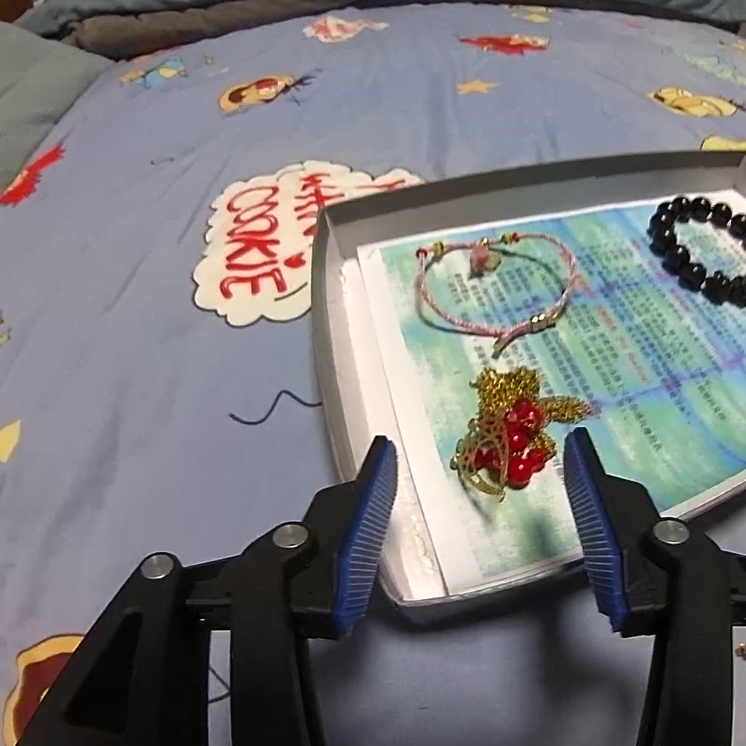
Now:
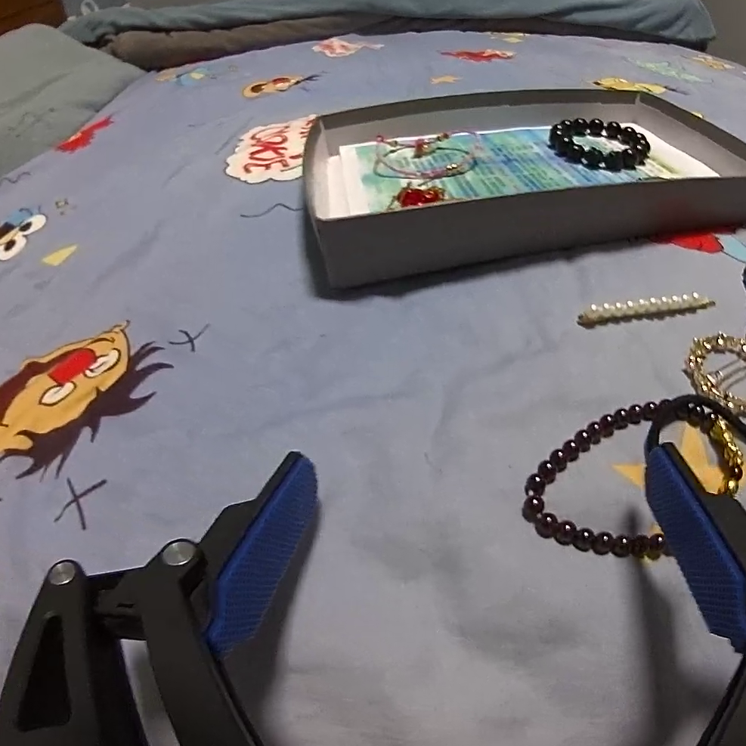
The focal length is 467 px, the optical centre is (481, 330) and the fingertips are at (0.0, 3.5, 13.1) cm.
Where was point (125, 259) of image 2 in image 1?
[83, 485]
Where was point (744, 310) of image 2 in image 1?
out of view
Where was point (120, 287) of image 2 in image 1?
[84, 543]
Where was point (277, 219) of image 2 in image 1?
[285, 425]
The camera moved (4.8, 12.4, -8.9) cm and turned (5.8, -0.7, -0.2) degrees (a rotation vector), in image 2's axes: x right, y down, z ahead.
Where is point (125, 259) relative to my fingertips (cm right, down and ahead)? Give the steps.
In image 1: (83, 485)
Lens distortion: too large to triangulate
Estimated depth ≈ 22.2 cm
Right of the camera ≈ -21.8 cm
Down from the camera ≈ -4.4 cm
Offset = (right, down, depth) - fingertips = (-21.8, -4.4, 22.2) - (0.0, 3.5, 13.1) = (-21.8, -7.9, 9.1) cm
Between the fingers? no
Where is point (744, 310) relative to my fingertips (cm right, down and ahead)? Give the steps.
In image 1: out of view, so can't triangulate
Estimated depth ≈ 19.4 cm
Right of the camera ≈ 12.3 cm
Down from the camera ≈ -1.0 cm
Offset = (right, down, depth) - fingertips = (12.3, -1.0, 19.4) - (0.0, 3.5, 13.1) = (12.3, -4.5, 6.3) cm
Between the fingers? no
